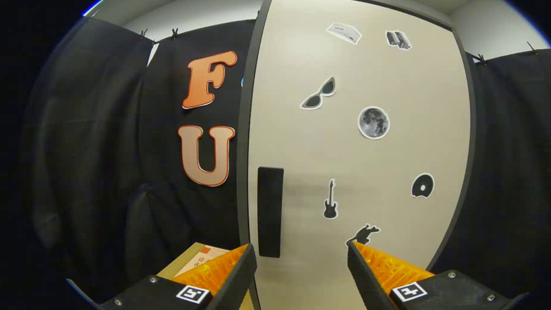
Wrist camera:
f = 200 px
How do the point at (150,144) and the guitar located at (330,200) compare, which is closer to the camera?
The guitar located at (330,200)
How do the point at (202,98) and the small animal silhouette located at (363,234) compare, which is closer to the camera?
The small animal silhouette located at (363,234)
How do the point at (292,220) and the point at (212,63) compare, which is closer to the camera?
The point at (292,220)
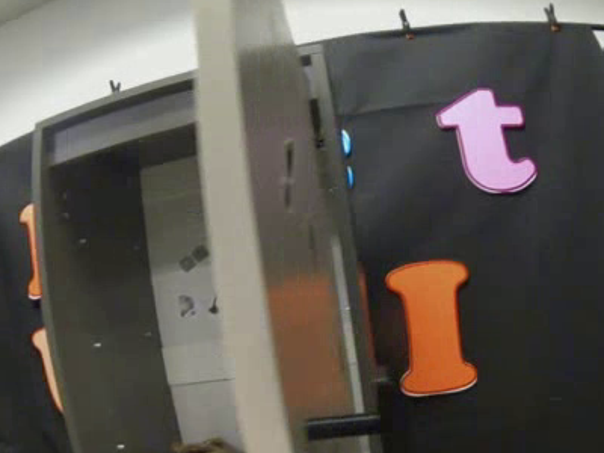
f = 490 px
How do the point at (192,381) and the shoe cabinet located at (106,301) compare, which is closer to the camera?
The shoe cabinet located at (106,301)
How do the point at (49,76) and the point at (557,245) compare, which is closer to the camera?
The point at (557,245)
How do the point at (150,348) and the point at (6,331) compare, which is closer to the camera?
The point at (150,348)
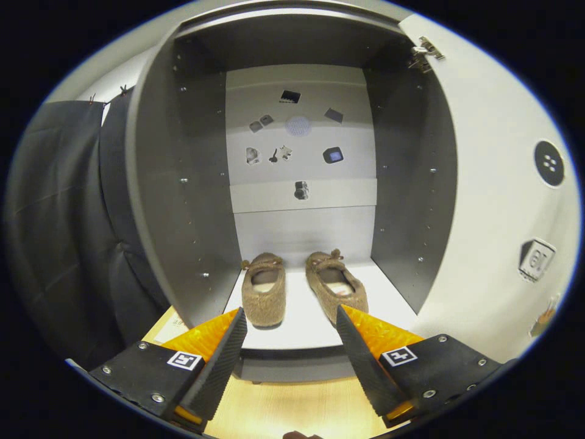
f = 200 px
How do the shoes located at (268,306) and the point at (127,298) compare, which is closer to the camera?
The shoes located at (268,306)
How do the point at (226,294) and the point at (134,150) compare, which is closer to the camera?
The point at (134,150)
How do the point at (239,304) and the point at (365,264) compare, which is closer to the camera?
The point at (239,304)
